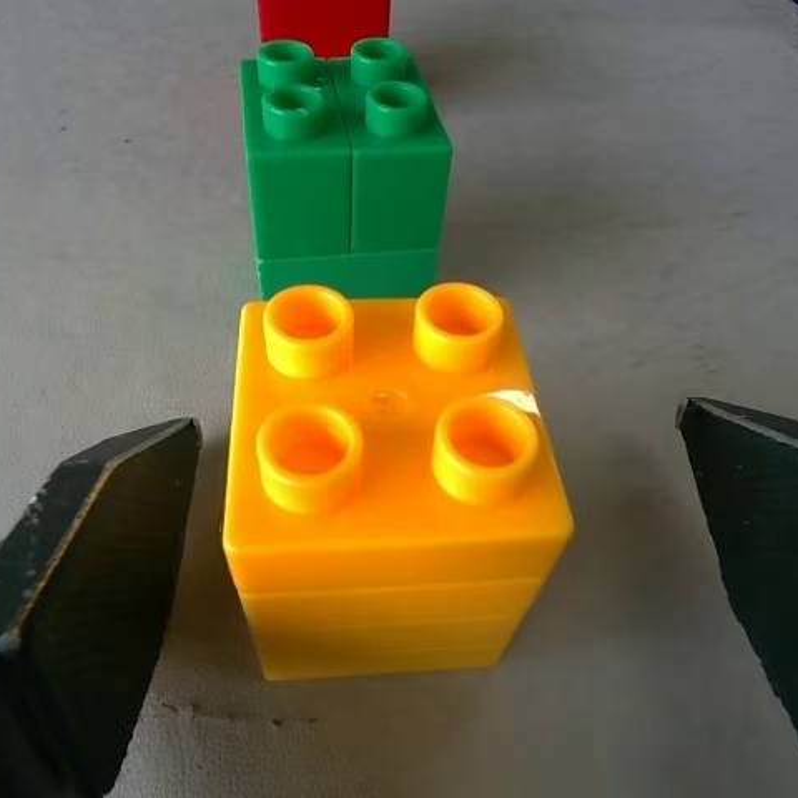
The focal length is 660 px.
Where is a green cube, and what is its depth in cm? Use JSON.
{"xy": [298, 150], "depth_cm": 10.1}
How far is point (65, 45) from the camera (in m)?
0.187
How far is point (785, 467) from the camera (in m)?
0.073
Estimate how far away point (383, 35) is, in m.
0.154
